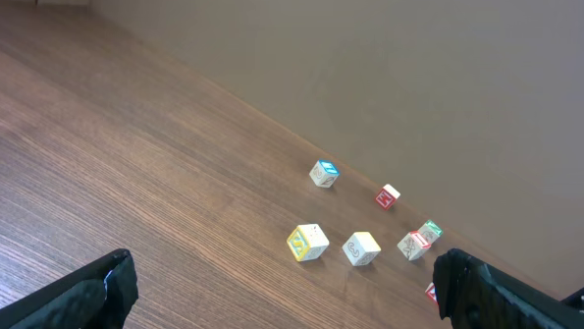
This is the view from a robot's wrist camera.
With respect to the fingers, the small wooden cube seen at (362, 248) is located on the right.
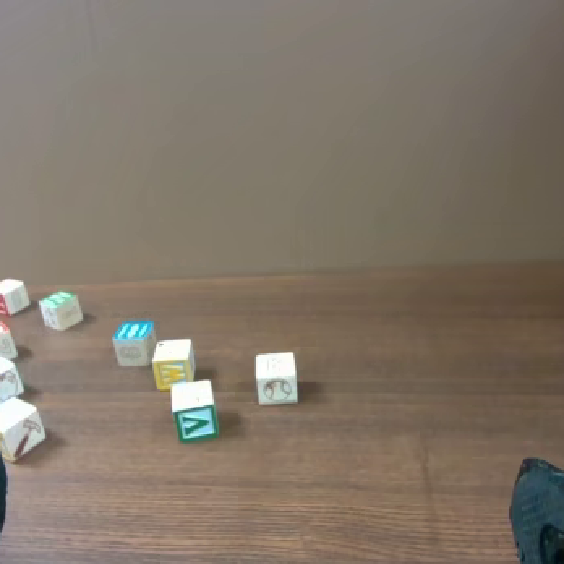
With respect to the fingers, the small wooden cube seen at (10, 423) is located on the left.
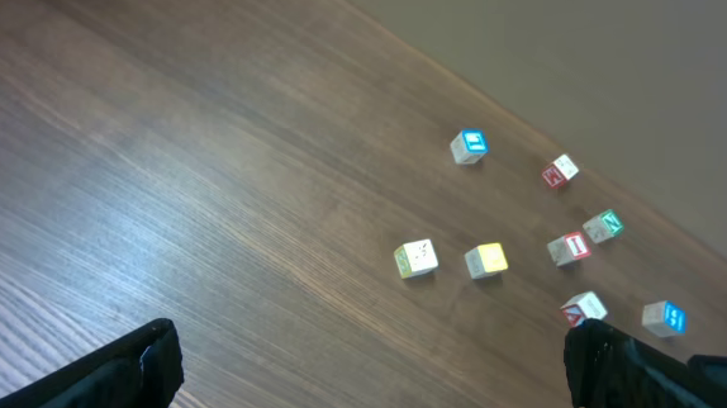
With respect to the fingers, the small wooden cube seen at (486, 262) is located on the right.
